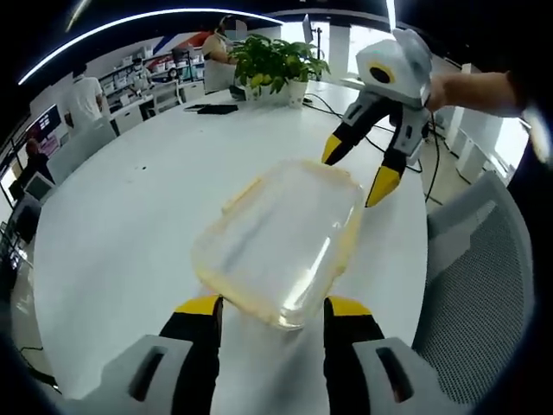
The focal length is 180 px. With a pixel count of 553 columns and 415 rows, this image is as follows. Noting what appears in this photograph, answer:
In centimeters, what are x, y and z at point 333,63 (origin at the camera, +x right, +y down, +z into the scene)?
(165.5, -422.3, 363.1)

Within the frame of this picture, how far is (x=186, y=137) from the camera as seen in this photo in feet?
1.481

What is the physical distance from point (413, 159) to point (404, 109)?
0.187 ft

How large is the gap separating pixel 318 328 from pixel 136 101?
3374 mm

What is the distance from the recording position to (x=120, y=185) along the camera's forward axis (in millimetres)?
311

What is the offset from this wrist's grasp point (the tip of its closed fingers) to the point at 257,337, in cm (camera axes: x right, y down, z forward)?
(-1.4, 6.7, 2.1)

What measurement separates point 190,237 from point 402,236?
302 millimetres

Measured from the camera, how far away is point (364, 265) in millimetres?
196

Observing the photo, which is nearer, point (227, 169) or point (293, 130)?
point (227, 169)

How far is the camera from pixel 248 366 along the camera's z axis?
12.4 centimetres

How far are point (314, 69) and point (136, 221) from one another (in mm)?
728

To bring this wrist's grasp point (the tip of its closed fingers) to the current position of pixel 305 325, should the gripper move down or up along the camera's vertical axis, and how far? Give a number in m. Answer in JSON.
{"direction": "down", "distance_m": 0.058}

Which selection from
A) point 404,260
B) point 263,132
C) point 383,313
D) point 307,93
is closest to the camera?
point 383,313

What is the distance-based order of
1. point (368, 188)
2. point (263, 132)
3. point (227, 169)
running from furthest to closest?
point (263, 132) → point (227, 169) → point (368, 188)

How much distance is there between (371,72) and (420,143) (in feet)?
0.280

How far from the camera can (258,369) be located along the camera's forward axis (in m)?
0.123

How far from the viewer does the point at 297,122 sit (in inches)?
19.79

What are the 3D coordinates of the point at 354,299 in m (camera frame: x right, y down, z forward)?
(0.087, 0.093, 0.169)

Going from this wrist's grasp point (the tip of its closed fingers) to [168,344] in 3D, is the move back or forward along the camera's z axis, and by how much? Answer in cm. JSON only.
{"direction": "back", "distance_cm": 7.4}

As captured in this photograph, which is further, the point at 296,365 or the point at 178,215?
the point at 178,215

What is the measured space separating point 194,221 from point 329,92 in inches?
46.23

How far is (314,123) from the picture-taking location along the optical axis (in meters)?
0.503

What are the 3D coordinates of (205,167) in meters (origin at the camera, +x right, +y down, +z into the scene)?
(-0.136, -0.092, 0.334)

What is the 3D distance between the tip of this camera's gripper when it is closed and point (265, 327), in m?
0.066

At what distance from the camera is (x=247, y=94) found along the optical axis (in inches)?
25.80

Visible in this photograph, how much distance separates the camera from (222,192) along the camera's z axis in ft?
0.927
